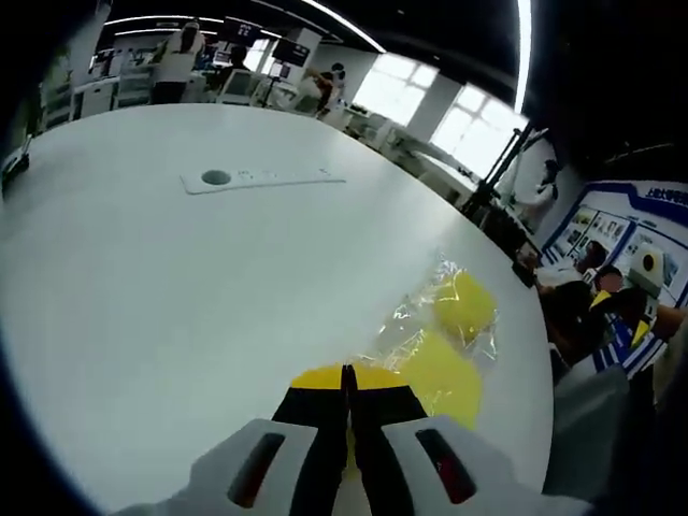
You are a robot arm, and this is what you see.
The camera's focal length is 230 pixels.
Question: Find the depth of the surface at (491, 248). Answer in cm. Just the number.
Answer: 59.3

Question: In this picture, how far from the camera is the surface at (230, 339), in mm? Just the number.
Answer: 127

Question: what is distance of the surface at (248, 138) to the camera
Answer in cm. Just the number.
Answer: 40.1

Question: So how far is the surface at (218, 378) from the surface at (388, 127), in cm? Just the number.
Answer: 511.6

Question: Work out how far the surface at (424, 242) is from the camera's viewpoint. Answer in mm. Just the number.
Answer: 372

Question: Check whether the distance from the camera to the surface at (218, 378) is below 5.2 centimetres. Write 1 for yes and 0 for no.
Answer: 0

